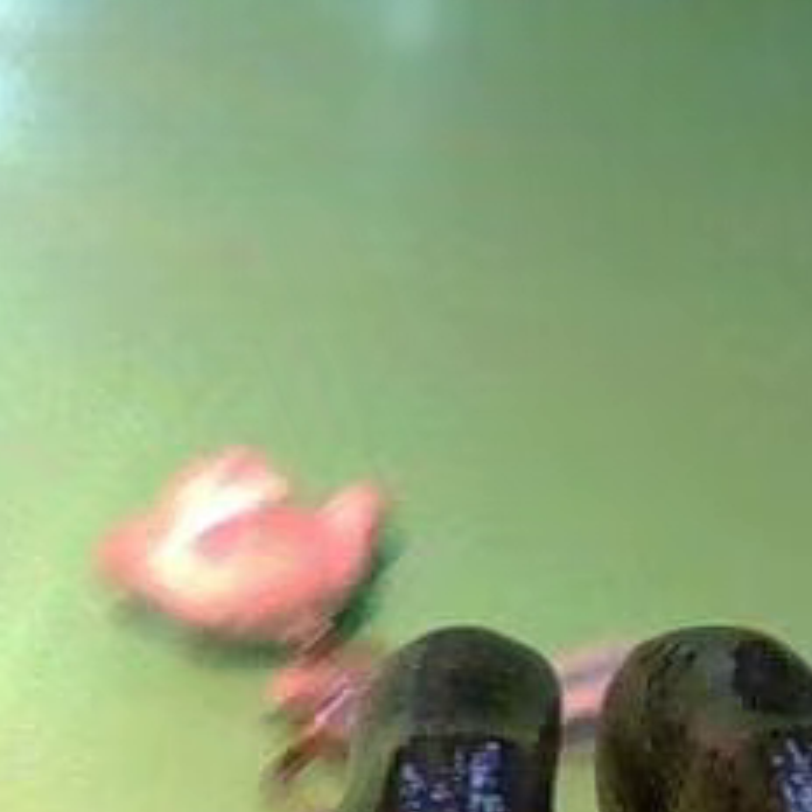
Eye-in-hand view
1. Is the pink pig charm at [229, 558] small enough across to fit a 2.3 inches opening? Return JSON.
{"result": true}
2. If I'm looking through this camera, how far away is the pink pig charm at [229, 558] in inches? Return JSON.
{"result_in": 9.7}
